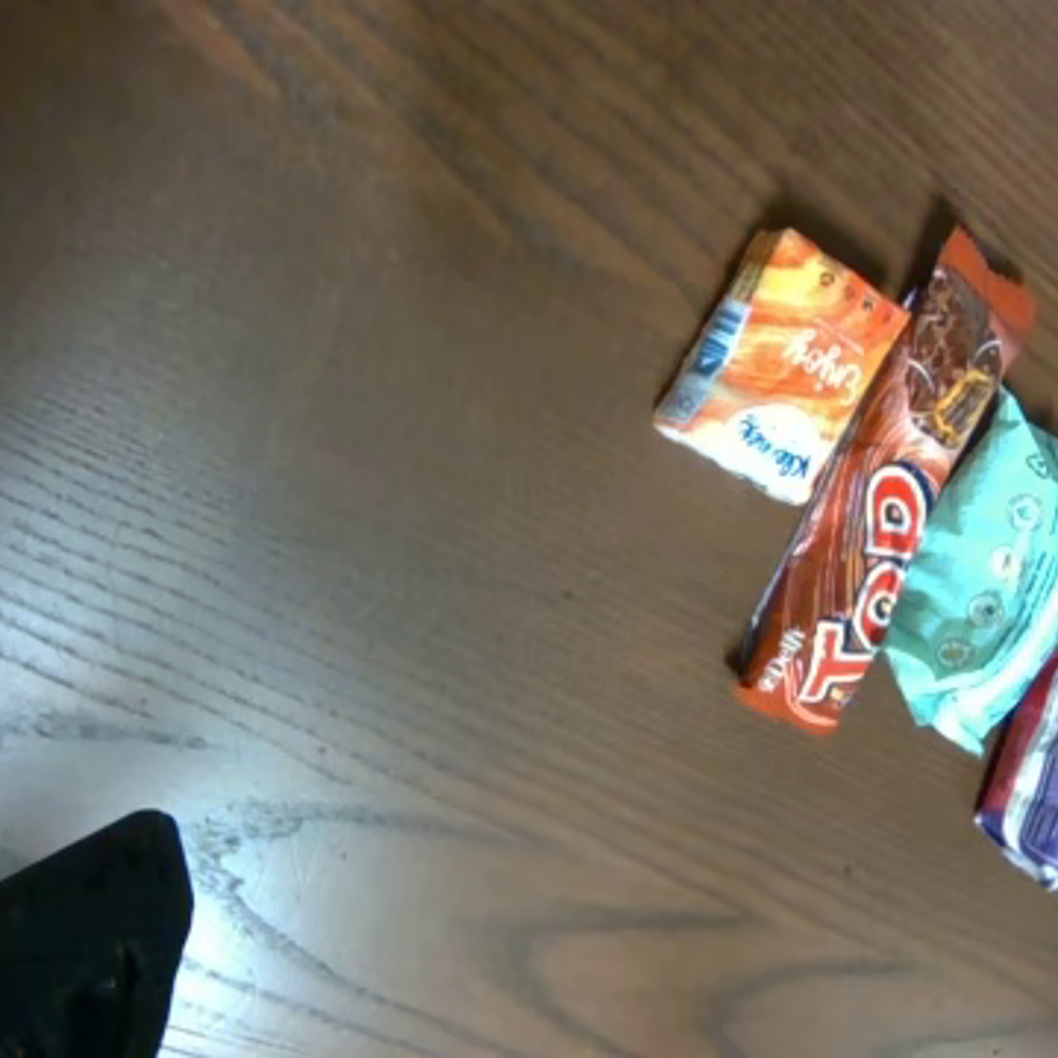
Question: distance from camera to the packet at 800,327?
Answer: approximately 0.294 metres

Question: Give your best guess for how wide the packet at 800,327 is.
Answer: approximately 0.054 metres

